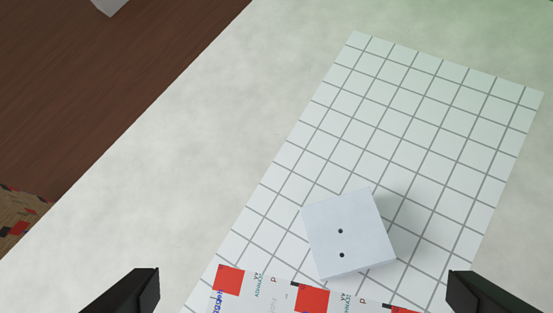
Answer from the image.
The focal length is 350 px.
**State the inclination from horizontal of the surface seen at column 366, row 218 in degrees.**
0

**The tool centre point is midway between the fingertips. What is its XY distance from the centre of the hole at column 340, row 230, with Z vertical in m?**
0.07

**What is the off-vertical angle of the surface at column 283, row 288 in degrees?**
90

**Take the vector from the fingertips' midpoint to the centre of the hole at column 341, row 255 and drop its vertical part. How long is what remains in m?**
0.04

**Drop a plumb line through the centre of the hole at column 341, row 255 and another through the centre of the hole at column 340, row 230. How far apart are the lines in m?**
0.03

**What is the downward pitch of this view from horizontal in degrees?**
66

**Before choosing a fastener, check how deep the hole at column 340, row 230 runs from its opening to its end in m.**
0.01

